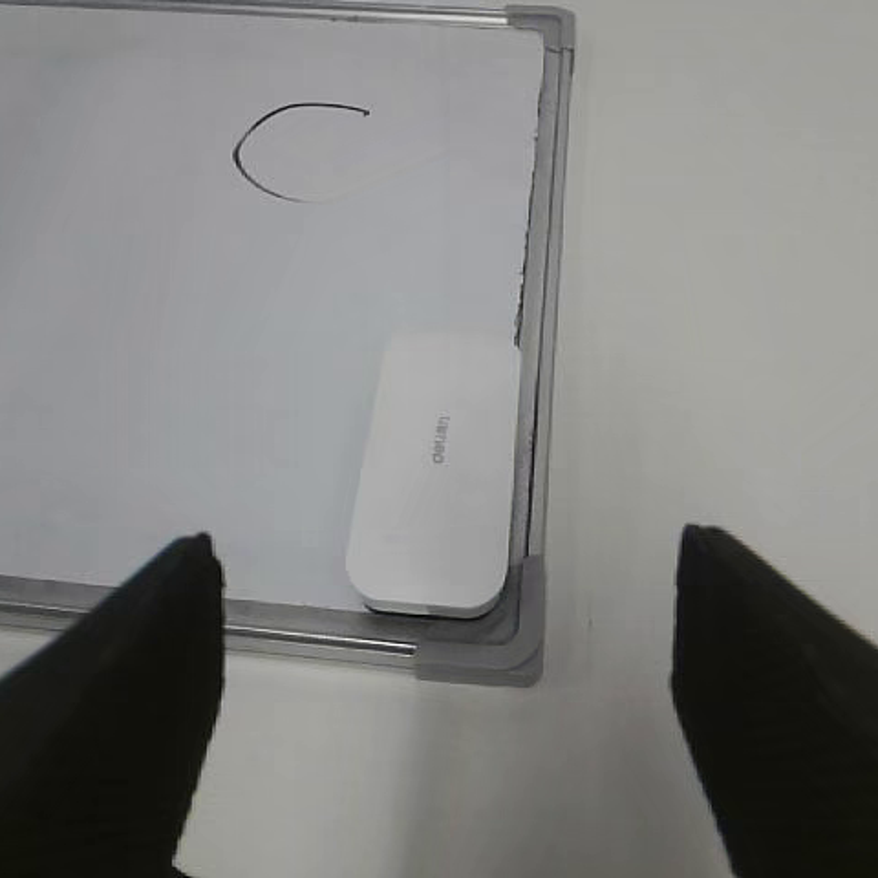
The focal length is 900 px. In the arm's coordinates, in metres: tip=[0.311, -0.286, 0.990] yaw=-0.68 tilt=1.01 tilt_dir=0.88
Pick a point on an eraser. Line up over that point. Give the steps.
Eraser: at (434, 472)
Where the gripper would land: (427, 840)
Offset right in the picture ≈ 0.004 m
Offset up in the picture ≈ 0.128 m
Picture right, in the arm's axes = (cos(yaw), sin(yaw)) = (cos(-0.68), sin(-0.68)) = (0.778, -0.629)
Picture up, in the arm's axes = (-sin(yaw), cos(yaw)) = (0.629, 0.778)
Move = offset right · picture right + offset up · picture up = 0.004 · (0.778, -0.629) + 0.128 · (0.629, 0.778) = (0.084, 0.097) m
Target = tip + move = (0.311, -0.286) + (0.084, 0.097) = (0.395, -0.189) m
Length of the move = √(0.084² + 0.097²) = 0.128 m
Lined up before moving (within 0.02 m)? 0.128 ≥ 0.02, so no
